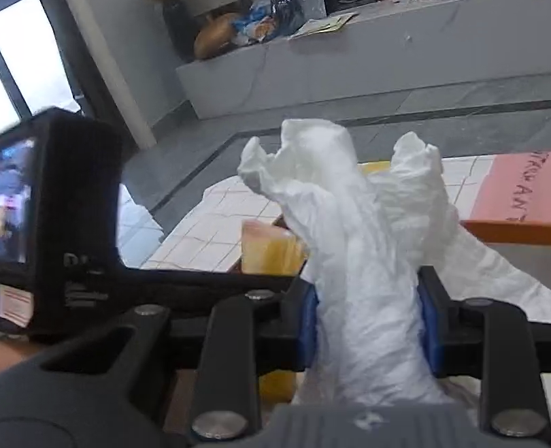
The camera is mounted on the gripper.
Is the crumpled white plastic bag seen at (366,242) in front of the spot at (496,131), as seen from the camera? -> yes
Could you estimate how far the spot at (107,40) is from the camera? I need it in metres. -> It's about 2.423 m away.
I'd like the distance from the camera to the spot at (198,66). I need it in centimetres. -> It's about 240.0 cm away.
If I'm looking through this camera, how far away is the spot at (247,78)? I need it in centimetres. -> It's about 223.7 cm away.
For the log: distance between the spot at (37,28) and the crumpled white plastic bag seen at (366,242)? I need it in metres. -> 3.837 m or so.
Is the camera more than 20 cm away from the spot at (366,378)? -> no
